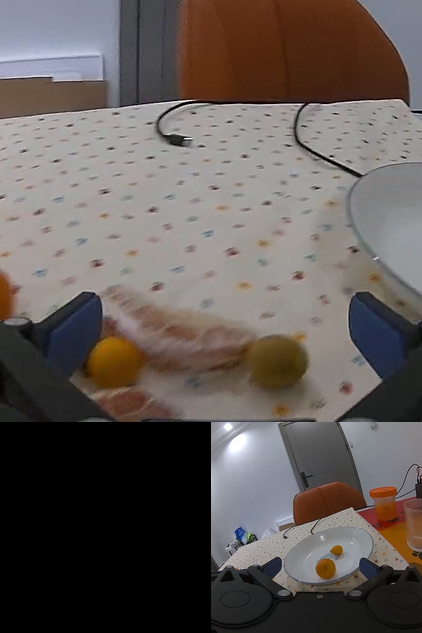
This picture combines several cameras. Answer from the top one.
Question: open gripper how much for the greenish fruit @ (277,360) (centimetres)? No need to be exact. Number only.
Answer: 3

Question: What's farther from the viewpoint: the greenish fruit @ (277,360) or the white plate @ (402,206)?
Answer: white plate

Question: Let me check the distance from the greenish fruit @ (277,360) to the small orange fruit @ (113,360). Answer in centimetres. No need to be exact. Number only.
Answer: 8

